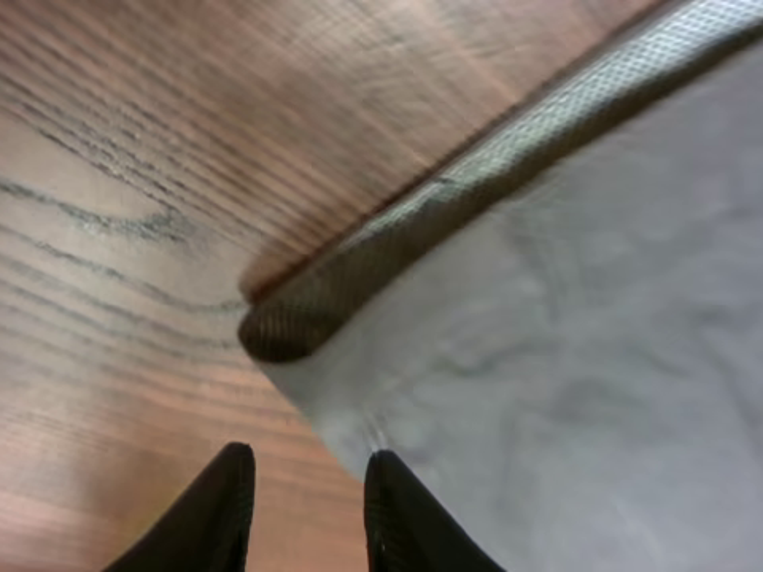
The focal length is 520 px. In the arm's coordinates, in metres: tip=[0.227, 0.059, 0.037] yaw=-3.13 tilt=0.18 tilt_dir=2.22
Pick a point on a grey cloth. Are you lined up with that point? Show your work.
Grey cloth: pixel (577, 366)
Spot straight below the gripper: (290, 305)
Gap right in the image: about 0.093 m
Gap up in the image: about -0.032 m
Image right, in the arm's axes = (cos(yaw), sin(yaw)) = (cos(-3.13), sin(-3.13)) = (-1.000, -0.012)
Image up, in the arm's axes = (-sin(yaw), cos(yaw)) = (0.012, -1.000)
Move = gap right * image right + gap up * image up = 0.093 * (-1.000, -0.012) + (-0.032) * (0.012, -1.000) = (-0.093, 0.031) m
New position = tip + move = (0.227, 0.059) + (-0.093, 0.031) = (0.134, 0.090) m
Distance to move = sqrt((-0.093)^2 + 0.031^2) = 0.098 m
Lined up (within 0.02 m)? 0.098 >= 0.02, so no
